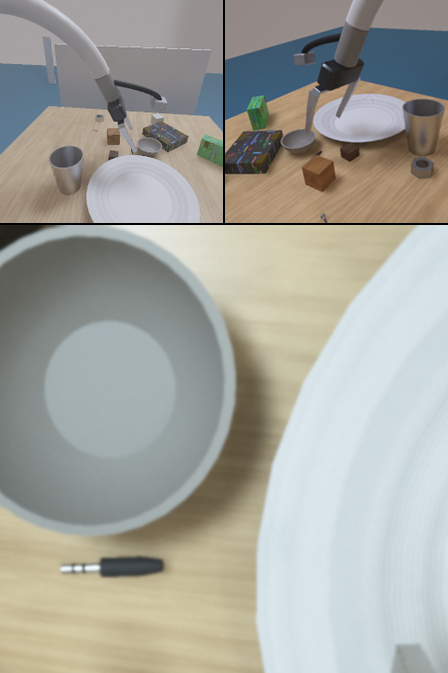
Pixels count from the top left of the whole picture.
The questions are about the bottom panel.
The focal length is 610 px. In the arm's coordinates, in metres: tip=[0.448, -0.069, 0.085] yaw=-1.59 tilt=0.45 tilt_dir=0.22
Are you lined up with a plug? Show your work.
Plug: at (117, 566)
Going straight down, the gripper lands at: (206, 581)
Gap right in the image ≈ -0.028 m
Gap up in the image ≈ 0.005 m
Image right, in the arm's axes = (cos(yaw), sin(yaw)) = (cos(-1.59), sin(-1.59)) = (-0.019, -1.000)
Image up, in the arm's axes = (-sin(yaw), cos(yaw)) = (1.000, -0.019)
Move = gap right * image right + gap up * image up = -0.028 * (-0.019, -1.000) + 0.005 * (1.000, -0.019) = (0.006, 0.028) m
New position = tip + move = (0.448, -0.069) + (0.006, 0.028) = (0.454, -0.041) m
Length of the move = sqrt(0.006^2 + 0.028^2) = 0.029 m
Lined up (within 0.02 m)? 0.029 >= 0.02, so no
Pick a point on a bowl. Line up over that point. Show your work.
Bowl: at (87, 380)
Going straight down, the gripper lands at: (206, 581)
Gap right in the image ≈ -0.037 m
Gap up in the image ≈ 0.066 m
Image right, in the arm's axes = (cos(yaw), sin(yaw)) = (cos(-1.59), sin(-1.59)) = (-0.019, -1.000)
Image up, in the arm's axes = (-sin(yaw), cos(yaw)) = (1.000, -0.019)
Move = gap right * image right + gap up * image up = -0.037 * (-0.019, -1.000) + 0.066 * (1.000, -0.019) = (0.067, 0.036) m
New position = tip + move = (0.448, -0.069) + (0.067, 0.036) = (0.515, -0.033) m
Length of the move = sqrt(0.067^2 + 0.036^2) = 0.076 m
Lined up before moving (within 0.02 m)? 0.076 >= 0.02, so no
